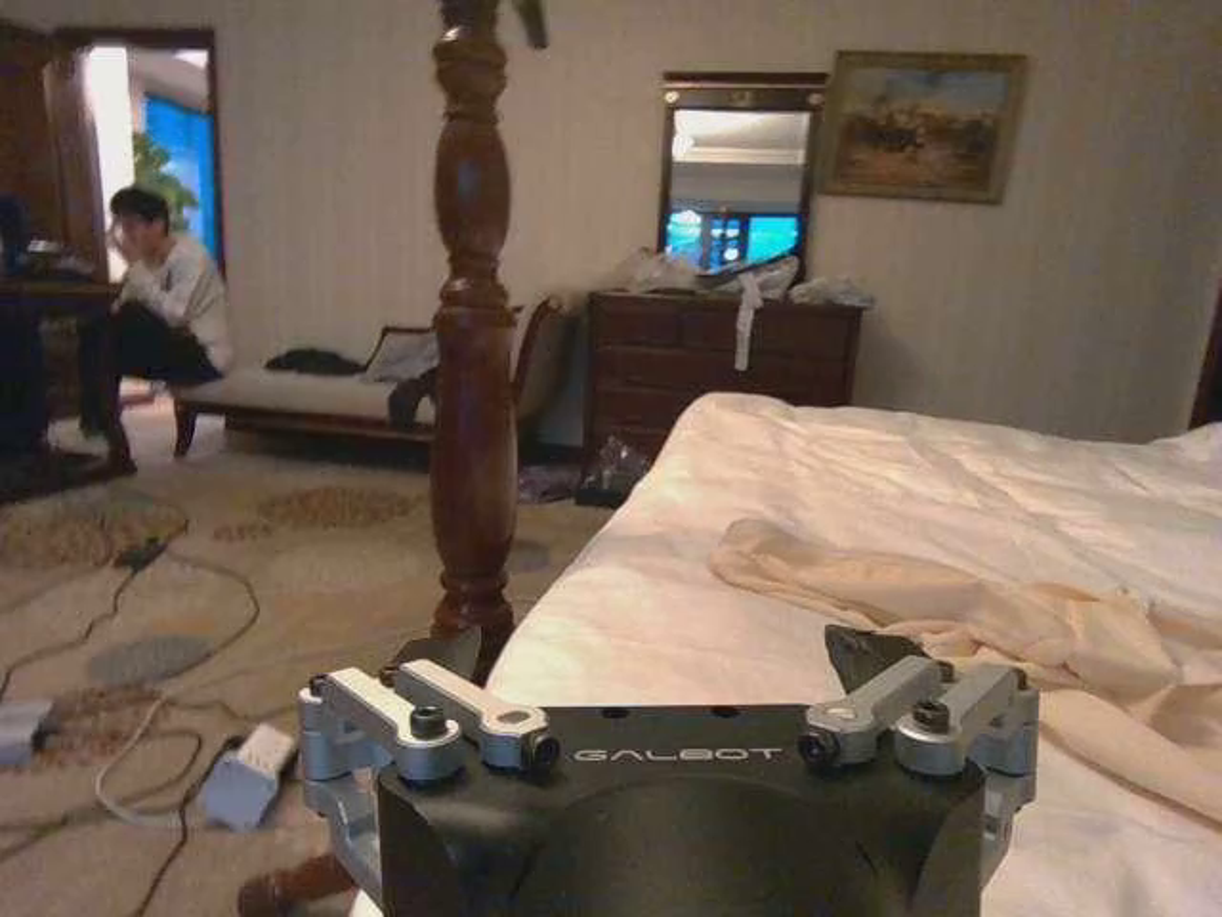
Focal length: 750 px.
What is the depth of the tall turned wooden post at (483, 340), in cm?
79.3
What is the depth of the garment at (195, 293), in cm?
342.6
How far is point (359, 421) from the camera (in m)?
3.34
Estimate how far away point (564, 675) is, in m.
0.45
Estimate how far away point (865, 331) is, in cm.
366.0
